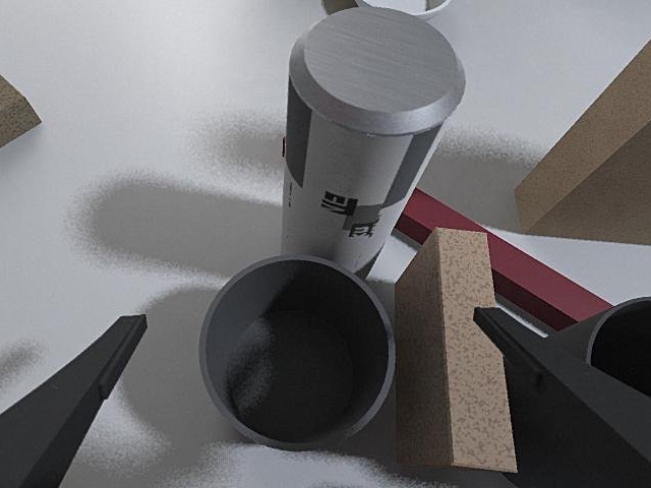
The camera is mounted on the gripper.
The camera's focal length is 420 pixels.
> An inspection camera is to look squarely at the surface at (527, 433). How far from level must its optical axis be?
0 deg
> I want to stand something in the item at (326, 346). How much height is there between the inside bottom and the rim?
5.5 centimeters
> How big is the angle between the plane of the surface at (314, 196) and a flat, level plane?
90 deg
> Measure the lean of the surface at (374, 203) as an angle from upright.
0 deg
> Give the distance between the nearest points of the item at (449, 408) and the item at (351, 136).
1.5 centimeters
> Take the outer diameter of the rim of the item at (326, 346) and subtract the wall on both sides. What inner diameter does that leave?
7.0 centimeters
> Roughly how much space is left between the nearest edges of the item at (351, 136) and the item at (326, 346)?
0.5 centimeters
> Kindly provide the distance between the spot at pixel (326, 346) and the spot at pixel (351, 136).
12.8 centimeters
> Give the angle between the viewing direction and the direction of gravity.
28 deg
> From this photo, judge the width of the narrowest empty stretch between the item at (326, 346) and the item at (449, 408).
1.5 centimeters
